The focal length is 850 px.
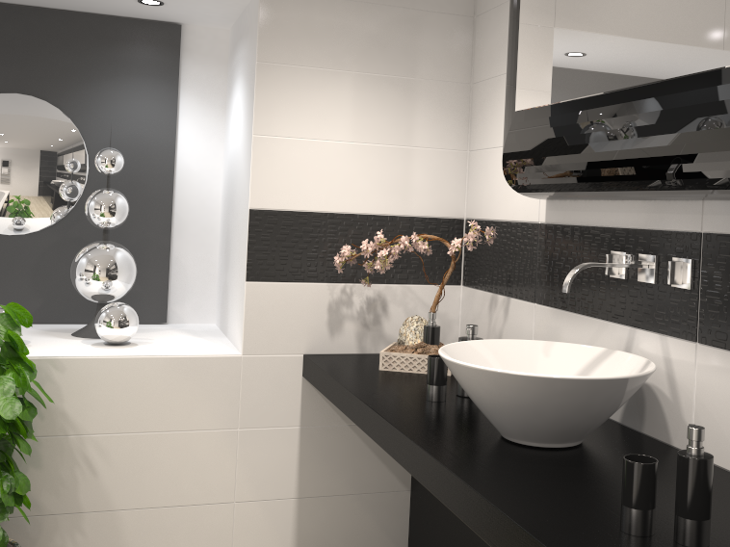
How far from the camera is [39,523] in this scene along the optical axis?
3.16 m

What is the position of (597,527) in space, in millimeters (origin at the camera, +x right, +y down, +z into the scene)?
(436, 474, 1617)

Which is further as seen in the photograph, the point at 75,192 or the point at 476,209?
the point at 75,192

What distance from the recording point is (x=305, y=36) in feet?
10.7

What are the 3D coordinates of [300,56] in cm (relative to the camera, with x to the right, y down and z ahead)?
(-25, -84, 328)

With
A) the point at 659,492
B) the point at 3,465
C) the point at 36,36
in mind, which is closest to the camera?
the point at 659,492

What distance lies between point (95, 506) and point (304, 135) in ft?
5.11

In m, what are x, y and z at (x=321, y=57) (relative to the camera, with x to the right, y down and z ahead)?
(-0.17, -0.84, 3.30)

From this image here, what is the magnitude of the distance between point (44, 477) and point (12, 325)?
0.63 meters

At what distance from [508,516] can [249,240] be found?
1867mm

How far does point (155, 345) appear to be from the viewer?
345cm

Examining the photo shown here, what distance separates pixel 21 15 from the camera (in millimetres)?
3737

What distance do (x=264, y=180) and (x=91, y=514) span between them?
1359 millimetres

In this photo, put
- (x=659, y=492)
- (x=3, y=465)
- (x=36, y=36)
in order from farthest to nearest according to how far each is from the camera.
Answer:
(x=36, y=36)
(x=3, y=465)
(x=659, y=492)

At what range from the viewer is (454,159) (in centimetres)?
349

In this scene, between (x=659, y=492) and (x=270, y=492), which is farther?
(x=270, y=492)

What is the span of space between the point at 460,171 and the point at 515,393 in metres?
1.64

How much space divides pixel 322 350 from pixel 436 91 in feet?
3.75

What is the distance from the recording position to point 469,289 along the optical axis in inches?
137

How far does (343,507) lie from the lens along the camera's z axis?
11.4 feet

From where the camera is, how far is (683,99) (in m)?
1.78

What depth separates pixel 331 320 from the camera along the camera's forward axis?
3401mm
